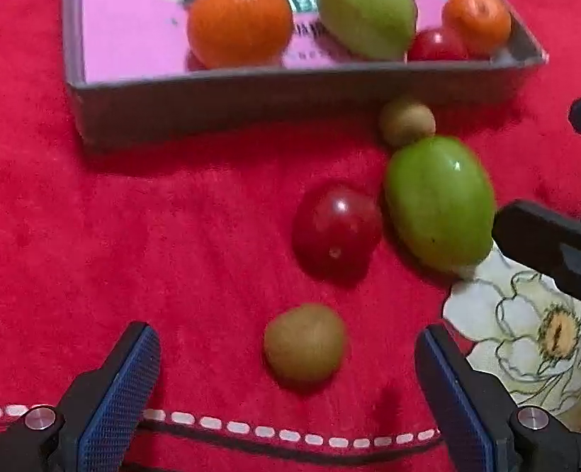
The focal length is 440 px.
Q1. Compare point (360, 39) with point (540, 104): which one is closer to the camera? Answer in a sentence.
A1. Of point (360, 39) and point (540, 104), the one in front from the camera's view is point (360, 39).

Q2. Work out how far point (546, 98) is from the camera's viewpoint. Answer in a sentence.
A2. By my estimate, point (546, 98) is 0.224 m from the camera.

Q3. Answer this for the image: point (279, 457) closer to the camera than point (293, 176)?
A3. yes

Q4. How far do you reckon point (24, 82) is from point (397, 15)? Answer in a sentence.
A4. The real-world distance between point (24, 82) and point (397, 15) is approximately 0.160 m.

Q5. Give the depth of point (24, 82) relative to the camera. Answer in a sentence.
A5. In camera coordinates, point (24, 82) has a depth of 0.148 m.

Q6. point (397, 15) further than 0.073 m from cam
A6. yes

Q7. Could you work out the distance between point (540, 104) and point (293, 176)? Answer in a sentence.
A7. The distance from point (540, 104) to point (293, 176) is 0.166 m.

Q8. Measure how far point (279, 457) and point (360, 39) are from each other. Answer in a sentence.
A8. distance from point (279, 457) to point (360, 39) is roughly 0.168 m

